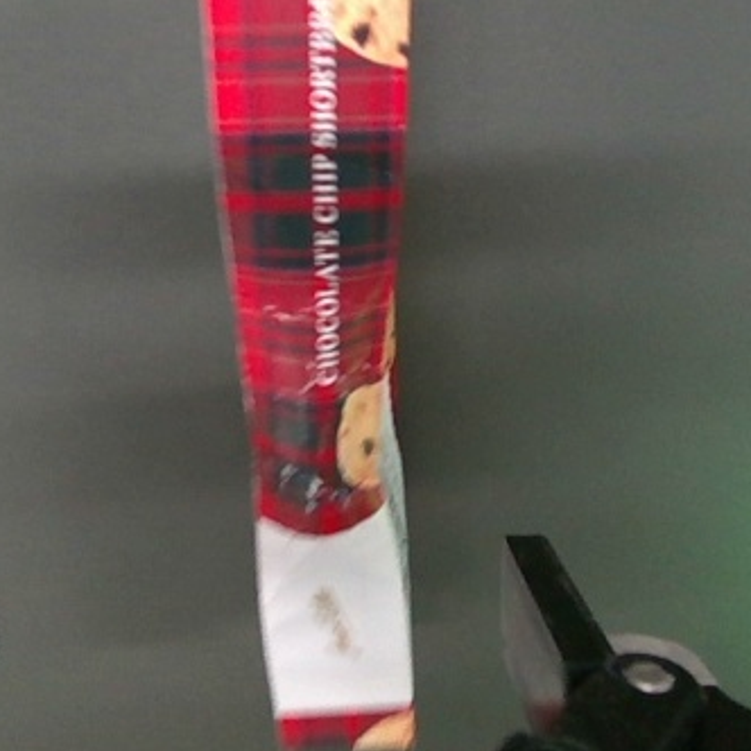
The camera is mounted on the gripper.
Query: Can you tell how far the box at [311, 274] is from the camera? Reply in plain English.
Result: The depth of the box at [311, 274] is 0.202 meters.
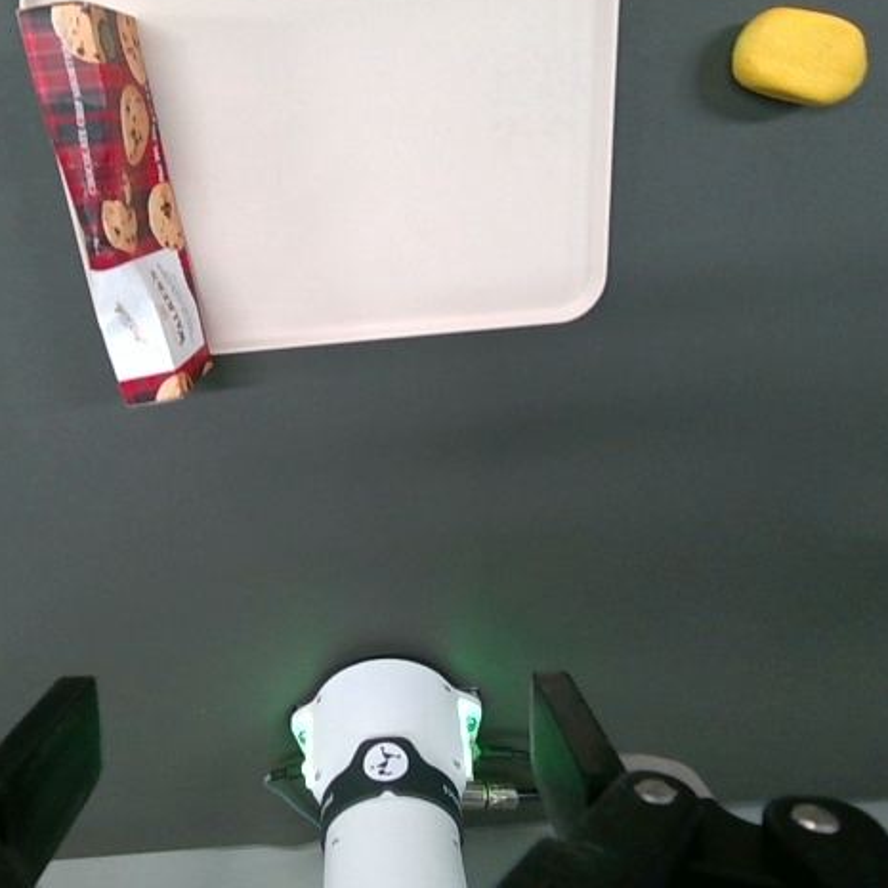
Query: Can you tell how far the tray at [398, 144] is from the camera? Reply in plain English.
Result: The depth of the tray at [398, 144] is 0.510 meters.
